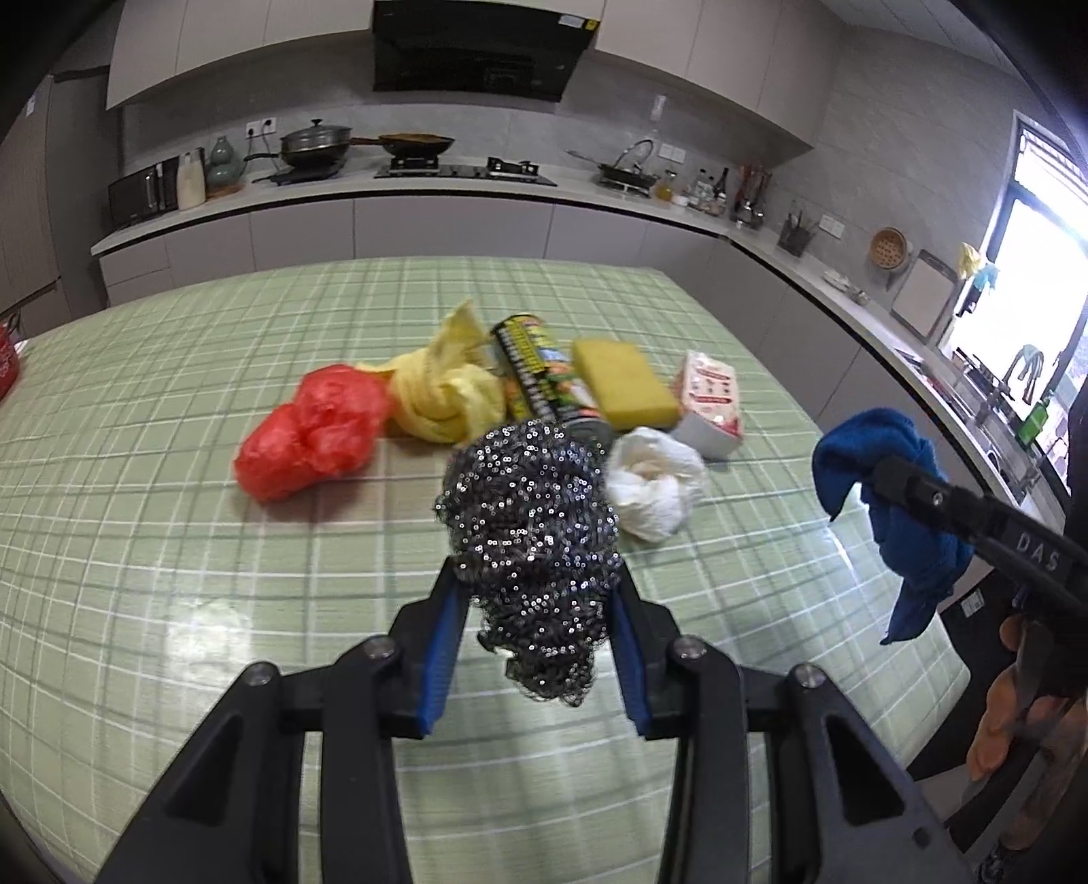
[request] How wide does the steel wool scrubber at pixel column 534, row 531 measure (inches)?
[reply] 1.6 in
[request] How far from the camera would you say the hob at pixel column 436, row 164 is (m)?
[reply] 1.373 m
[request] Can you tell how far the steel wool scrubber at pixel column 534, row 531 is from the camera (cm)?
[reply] 9.6 cm
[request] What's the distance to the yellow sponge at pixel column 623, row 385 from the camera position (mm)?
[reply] 307 mm
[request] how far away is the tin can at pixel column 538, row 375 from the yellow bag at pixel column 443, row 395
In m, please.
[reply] 0.061 m
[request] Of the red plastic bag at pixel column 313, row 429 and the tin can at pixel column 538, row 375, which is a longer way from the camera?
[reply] The tin can
